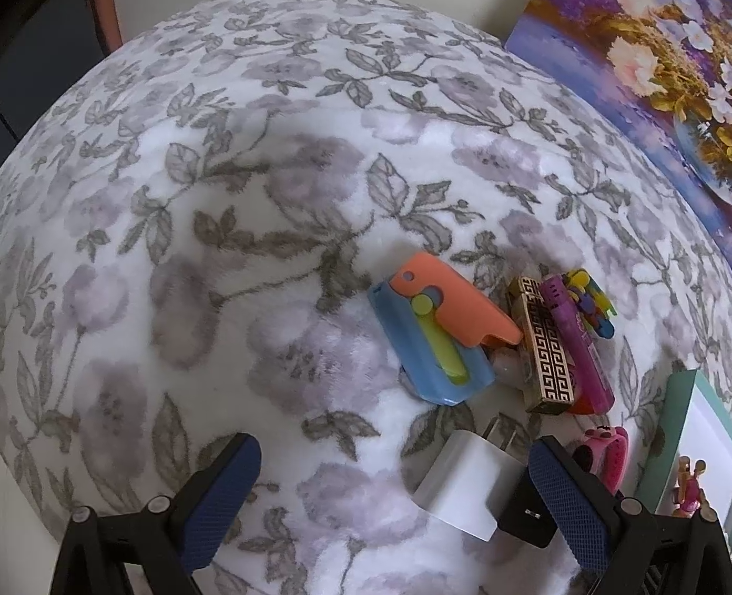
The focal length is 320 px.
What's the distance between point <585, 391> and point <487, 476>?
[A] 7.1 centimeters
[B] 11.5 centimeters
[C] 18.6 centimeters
A
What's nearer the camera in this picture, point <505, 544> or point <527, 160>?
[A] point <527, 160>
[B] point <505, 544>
B
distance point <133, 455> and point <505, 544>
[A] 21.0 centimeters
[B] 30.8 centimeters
A
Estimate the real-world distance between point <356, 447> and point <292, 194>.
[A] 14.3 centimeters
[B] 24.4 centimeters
A
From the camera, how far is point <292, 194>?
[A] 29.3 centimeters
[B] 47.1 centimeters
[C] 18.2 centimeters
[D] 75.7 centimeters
C
